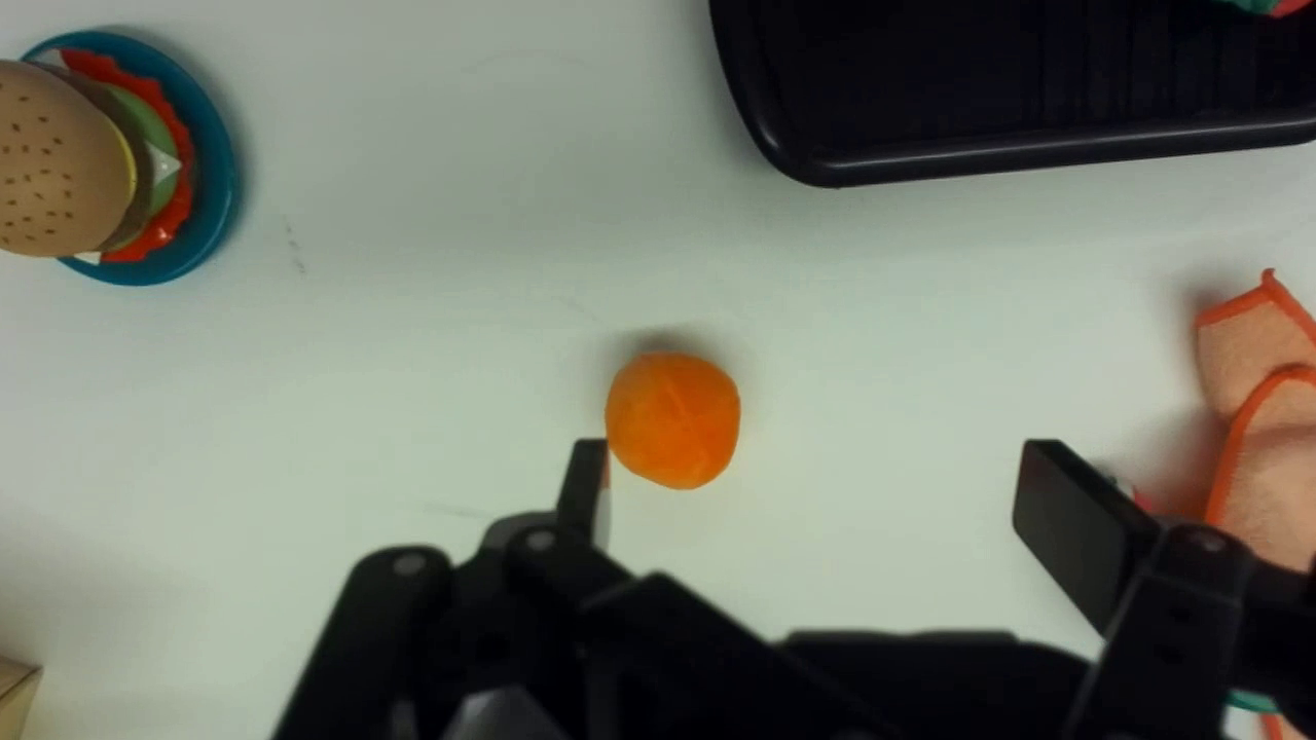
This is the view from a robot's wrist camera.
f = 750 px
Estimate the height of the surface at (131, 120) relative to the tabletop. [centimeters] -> Its height is 4.0 centimeters.
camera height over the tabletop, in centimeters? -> The camera is at 32.7 centimeters.
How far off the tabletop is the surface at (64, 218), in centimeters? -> It's 6.2 centimeters up.
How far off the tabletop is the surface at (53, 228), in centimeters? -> It's 6.1 centimeters up.
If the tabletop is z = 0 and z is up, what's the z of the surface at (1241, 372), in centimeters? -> It's 1.6 centimeters up.
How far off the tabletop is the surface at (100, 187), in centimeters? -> It's 5.8 centimeters up.
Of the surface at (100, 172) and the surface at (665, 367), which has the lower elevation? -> The surface at (665, 367) is lower.
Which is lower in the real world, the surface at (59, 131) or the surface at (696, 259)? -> It's the surface at (696, 259).
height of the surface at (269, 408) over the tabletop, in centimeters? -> It's 0.0 centimeters up.
